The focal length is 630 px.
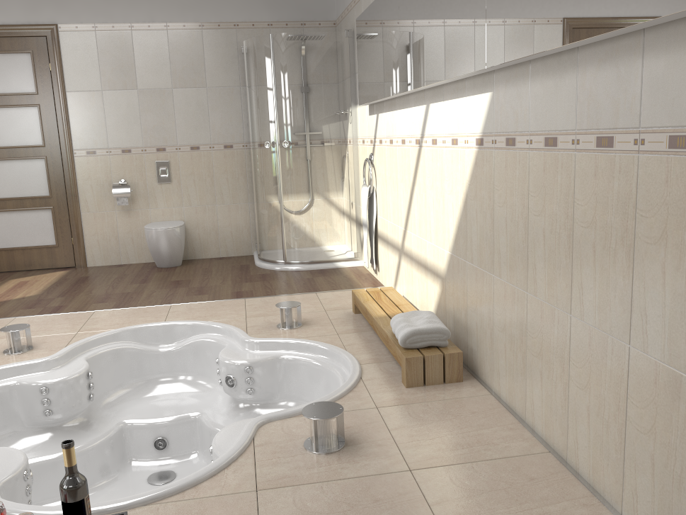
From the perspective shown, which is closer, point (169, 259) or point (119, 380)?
point (119, 380)

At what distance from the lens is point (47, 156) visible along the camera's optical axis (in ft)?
18.4

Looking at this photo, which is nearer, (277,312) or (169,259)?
(277,312)

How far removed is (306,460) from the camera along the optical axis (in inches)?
84.5

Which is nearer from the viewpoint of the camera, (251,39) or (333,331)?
(333,331)

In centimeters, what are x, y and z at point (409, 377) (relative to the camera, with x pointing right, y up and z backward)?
(29, -52, -271)

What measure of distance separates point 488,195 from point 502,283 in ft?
1.19

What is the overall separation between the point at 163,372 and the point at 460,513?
246 cm

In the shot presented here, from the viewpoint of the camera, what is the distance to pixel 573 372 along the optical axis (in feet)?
6.47

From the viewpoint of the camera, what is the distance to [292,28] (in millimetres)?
5752

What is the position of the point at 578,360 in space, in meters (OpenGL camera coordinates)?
(0.73, -0.32, -1.93)

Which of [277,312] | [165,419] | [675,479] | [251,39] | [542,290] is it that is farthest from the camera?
[251,39]

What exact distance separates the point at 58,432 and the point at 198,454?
736 millimetres

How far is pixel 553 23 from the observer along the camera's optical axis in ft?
5.83

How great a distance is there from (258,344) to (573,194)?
2019 mm

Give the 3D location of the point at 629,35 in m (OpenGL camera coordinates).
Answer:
(0.72, 0.56, -1.58)

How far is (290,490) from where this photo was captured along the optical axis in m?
1.97

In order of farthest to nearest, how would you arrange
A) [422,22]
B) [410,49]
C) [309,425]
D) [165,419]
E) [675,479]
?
[165,419] → [410,49] → [422,22] → [309,425] → [675,479]

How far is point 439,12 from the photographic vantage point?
2.71m

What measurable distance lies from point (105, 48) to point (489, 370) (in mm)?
4559

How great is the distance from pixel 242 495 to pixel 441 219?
5.67 ft

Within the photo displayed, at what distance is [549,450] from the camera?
84.0 inches

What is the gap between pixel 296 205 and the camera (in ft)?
17.0
